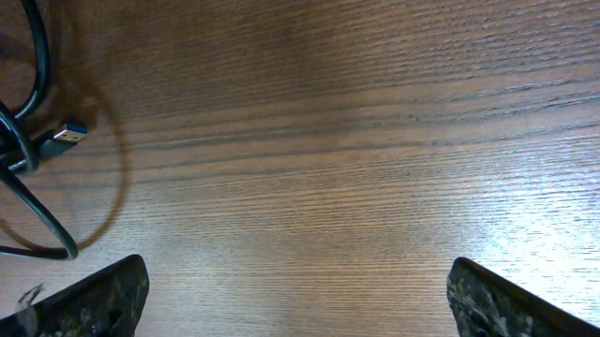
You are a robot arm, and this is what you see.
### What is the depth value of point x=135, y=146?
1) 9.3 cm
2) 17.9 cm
2

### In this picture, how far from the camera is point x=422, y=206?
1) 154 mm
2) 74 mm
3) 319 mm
1

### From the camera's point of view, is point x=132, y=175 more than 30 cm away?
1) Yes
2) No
2

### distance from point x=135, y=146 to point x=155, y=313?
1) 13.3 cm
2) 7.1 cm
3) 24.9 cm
1

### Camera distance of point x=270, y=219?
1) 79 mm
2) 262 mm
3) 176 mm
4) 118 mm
3

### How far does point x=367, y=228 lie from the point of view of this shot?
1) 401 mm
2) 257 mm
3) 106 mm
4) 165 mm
4

